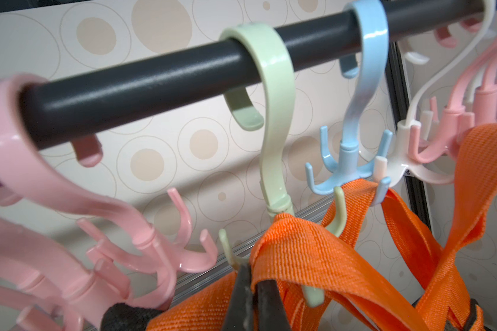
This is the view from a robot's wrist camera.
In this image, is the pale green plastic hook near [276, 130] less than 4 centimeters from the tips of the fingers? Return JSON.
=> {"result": false}
